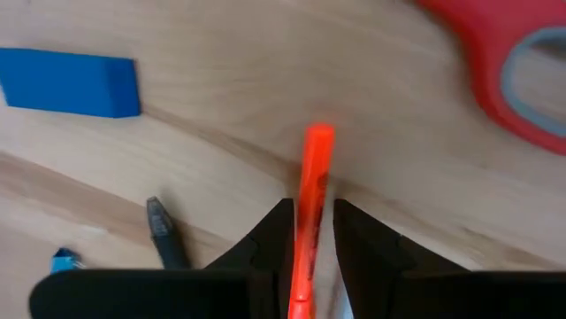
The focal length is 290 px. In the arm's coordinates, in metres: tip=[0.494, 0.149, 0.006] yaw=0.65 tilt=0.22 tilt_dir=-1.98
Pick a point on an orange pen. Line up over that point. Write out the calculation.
Orange pen: at (312, 177)
Going straight down, the gripper lands at: (311, 209)
Error right in the picture ≈ -0.001 m
Error up in the picture ≈ 0.014 m
Picture right, in the arm's axes = (cos(yaw), sin(yaw)) = (cos(0.65), sin(0.65)) = (0.796, 0.605)
Picture up, in the arm's axes = (-sin(yaw), cos(yaw)) = (-0.605, 0.796)
Move = error right * picture right + error up * picture up = -0.001 * (0.796, 0.605) + 0.014 * (-0.605, 0.796) = (-0.009, 0.011) m
New position = tip + move = (0.494, 0.149) + (-0.009, 0.011) = (0.485, 0.160) m
Distance to move = sqrt((-0.009)^2 + 0.011^2) = 0.014 m
Already lined up (within 0.02 m)? 0.014 < 0.02, so yes
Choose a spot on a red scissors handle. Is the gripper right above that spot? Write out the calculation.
Red scissors handle: at (500, 71)
Going straight down, the gripper lands at: (311, 209)
Error right in the picture ≈ 0.051 m
Error up in the picture ≈ 0.052 m
Picture right, in the arm's axes = (cos(yaw), sin(yaw)) = (cos(0.65), sin(0.65)) = (0.796, 0.605)
Picture up, in the arm's axes = (-sin(yaw), cos(yaw)) = (-0.605, 0.796)
Move = error right * picture right + error up * picture up = 0.051 * (0.796, 0.605) + 0.052 * (-0.605, 0.796) = (0.009, 0.072) m
New position = tip + move = (0.494, 0.149) + (0.009, 0.072) = (0.503, 0.221) m
Distance to move = sqrt(0.009^2 + 0.072^2) = 0.073 m
Lined up (within 0.02 m)? 0.073 >= 0.02, so no
